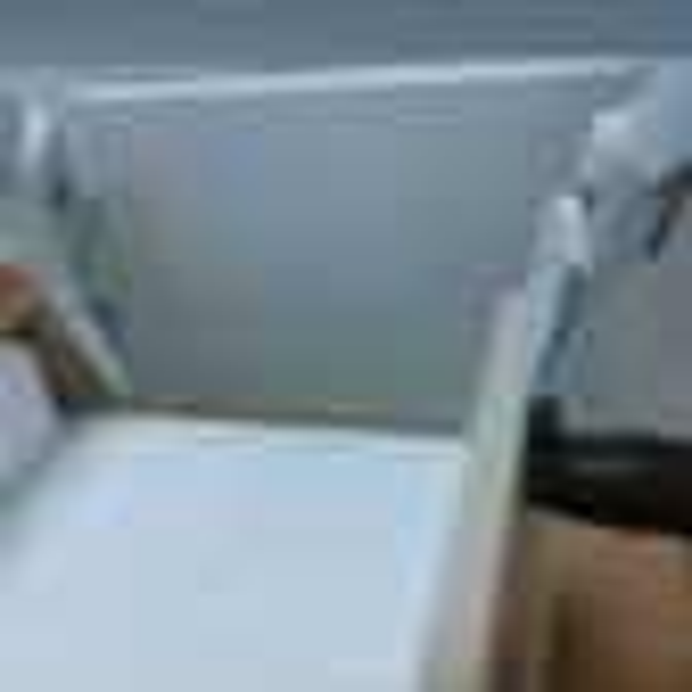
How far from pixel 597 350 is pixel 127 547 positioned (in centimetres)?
27.0

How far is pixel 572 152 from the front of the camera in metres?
0.41

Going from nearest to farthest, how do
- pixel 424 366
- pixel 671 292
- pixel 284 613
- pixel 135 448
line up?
pixel 284 613 < pixel 135 448 < pixel 671 292 < pixel 424 366

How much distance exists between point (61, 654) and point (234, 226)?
24.3 cm

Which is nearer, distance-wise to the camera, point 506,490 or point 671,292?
point 506,490

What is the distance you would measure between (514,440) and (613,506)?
38 mm

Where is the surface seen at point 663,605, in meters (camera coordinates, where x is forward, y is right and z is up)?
(0.421, 0.148, -0.125)

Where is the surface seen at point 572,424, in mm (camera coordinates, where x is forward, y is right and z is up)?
(507, 127, -45)

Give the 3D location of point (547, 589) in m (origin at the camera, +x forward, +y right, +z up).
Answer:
(0.359, 0.080, -0.100)

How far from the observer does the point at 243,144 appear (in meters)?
0.44

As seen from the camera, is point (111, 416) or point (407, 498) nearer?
point (407, 498)

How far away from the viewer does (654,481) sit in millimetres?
268

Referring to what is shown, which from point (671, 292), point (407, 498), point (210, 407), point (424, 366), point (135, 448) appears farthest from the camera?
point (210, 407)

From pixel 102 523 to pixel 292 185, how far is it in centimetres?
19.5

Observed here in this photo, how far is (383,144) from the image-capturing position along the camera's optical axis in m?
0.43

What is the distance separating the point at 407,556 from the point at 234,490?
0.09 m

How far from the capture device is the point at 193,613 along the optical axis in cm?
31.1

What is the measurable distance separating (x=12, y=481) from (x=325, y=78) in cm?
23.8

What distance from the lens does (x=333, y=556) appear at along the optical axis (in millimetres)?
325

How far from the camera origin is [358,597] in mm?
307

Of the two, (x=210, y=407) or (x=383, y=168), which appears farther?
(x=210, y=407)

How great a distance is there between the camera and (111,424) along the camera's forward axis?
0.42 metres

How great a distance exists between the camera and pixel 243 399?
540 millimetres
